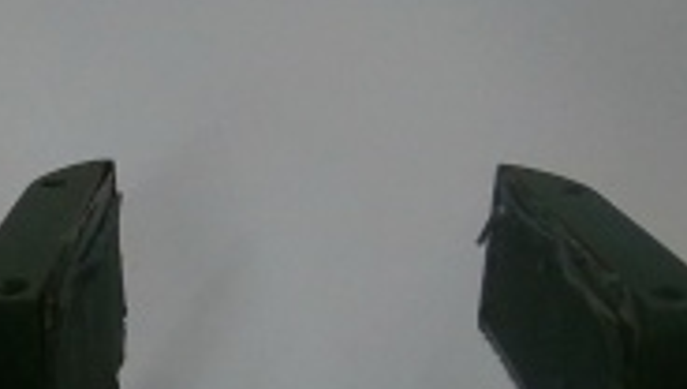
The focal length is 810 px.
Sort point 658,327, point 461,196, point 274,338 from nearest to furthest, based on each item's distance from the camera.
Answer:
1. point 658,327
2. point 274,338
3. point 461,196

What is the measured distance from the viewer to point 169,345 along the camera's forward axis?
0.518ft

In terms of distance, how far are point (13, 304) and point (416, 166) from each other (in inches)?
5.36

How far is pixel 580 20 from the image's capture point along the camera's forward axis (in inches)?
9.45

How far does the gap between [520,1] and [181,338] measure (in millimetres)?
138

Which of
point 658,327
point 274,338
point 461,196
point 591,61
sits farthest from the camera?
point 591,61

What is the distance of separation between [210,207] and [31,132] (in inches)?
1.63

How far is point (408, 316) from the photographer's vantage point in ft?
0.589

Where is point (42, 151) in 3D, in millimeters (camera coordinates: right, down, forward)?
(-64, -9, 167)

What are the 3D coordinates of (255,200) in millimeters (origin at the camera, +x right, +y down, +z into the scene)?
(-20, 1, 179)

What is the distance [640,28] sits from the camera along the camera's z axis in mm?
247

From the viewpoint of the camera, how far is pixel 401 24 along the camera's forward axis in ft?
0.710

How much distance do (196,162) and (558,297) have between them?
0.105 metres

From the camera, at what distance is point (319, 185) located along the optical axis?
0.612 feet

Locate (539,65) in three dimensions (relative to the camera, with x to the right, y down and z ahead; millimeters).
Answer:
(52, -34, 227)

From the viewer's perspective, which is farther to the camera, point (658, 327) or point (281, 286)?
point (281, 286)

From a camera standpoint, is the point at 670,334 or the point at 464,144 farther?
the point at 464,144

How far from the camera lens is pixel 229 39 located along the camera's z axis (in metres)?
0.196

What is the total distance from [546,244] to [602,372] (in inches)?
0.68

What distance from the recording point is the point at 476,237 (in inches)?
7.66

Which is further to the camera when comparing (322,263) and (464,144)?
(464,144)

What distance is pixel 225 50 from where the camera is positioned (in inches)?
7.65
